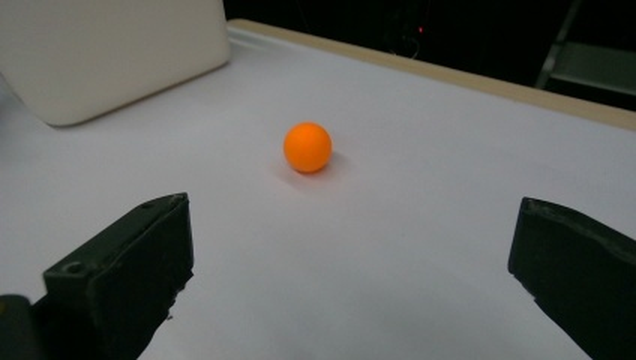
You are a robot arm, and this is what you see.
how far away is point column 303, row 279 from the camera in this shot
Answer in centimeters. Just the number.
19.8
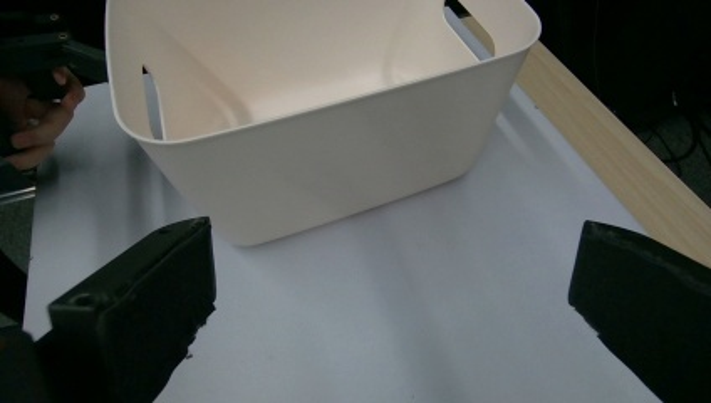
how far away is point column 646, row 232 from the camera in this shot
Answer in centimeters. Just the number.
34.7
